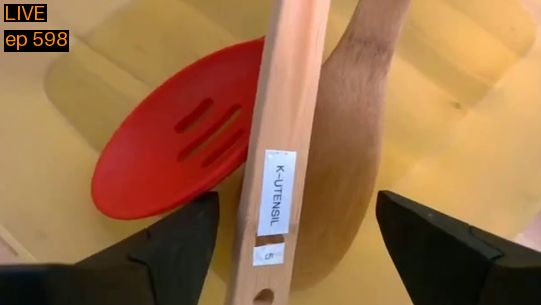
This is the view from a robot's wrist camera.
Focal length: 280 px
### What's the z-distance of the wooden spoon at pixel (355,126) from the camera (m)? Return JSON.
{"result_m": 0.119}

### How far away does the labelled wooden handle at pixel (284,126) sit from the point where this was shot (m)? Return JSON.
{"result_m": 0.095}

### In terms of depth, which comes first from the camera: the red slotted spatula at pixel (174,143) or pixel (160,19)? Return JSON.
{"result": "red slotted spatula at pixel (174,143)"}

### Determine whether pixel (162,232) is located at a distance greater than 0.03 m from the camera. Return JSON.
{"result": true}

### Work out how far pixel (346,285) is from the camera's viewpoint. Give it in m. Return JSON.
{"result_m": 0.141}

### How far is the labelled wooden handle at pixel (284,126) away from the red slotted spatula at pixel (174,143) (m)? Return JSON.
{"result_m": 0.051}

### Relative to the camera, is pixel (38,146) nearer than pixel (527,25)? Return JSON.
{"result": true}

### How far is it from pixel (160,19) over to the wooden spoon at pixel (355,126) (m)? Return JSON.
{"result_m": 0.115}

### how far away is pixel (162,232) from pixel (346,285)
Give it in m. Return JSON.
{"result_m": 0.106}

